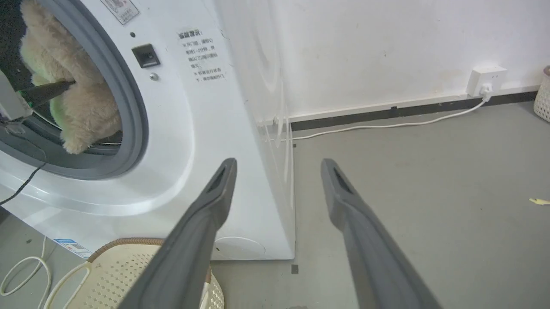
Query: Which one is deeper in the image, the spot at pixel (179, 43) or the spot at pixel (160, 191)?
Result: the spot at pixel (160, 191)
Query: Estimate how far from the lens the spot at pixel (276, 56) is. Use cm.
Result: 58.3 cm
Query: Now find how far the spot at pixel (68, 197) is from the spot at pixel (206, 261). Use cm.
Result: 51.3 cm
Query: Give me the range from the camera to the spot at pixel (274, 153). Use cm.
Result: 33.9 cm
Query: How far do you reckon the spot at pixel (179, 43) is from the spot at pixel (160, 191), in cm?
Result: 26.3 cm
